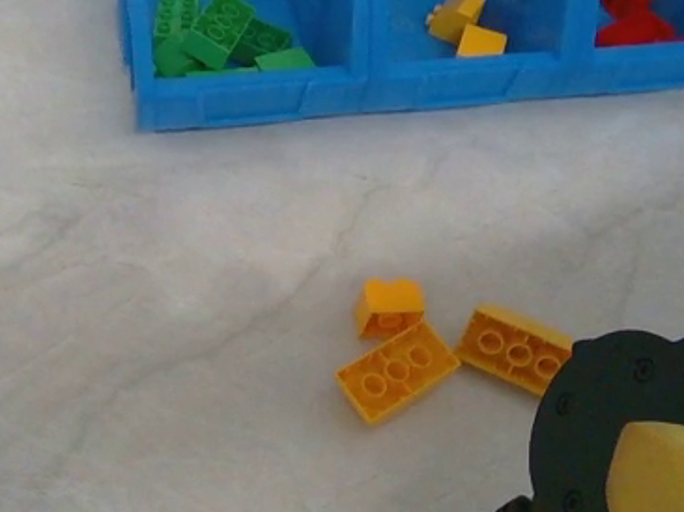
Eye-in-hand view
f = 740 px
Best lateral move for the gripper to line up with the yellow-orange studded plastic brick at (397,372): right.
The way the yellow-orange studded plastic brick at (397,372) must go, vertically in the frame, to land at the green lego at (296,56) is up.
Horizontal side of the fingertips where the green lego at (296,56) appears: right
